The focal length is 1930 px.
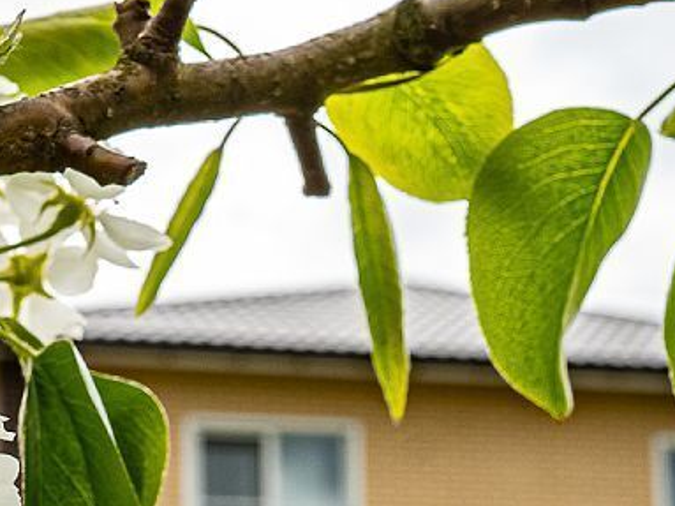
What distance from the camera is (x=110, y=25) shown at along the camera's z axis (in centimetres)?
66

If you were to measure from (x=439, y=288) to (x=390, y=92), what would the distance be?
13.4 m

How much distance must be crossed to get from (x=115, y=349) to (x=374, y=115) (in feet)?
33.3

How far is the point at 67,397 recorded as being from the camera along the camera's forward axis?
1.71ft

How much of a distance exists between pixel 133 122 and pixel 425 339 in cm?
1091

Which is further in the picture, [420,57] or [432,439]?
[432,439]

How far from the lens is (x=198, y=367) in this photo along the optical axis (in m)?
10.9

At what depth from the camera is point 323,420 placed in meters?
11.2

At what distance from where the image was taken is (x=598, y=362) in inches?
450

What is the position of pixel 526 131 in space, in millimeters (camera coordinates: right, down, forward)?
(58, -38, 606)

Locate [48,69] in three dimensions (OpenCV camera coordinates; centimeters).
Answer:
(-10, -6, 65)

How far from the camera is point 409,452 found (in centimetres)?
1136

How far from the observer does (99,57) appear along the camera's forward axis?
661 mm

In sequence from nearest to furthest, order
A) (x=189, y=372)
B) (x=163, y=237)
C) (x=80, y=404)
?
(x=80, y=404)
(x=163, y=237)
(x=189, y=372)

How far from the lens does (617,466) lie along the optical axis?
1177cm

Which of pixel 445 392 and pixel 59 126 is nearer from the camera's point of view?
pixel 59 126

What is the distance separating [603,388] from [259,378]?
2087mm

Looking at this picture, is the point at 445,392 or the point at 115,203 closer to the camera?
the point at 115,203

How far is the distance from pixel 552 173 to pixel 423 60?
0.07 meters

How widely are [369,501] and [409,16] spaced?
10741 millimetres

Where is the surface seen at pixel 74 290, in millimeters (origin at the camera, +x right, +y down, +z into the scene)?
(-90, 13, 656)

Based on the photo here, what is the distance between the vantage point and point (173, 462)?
10690 millimetres

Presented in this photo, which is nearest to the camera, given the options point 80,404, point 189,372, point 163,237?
point 80,404
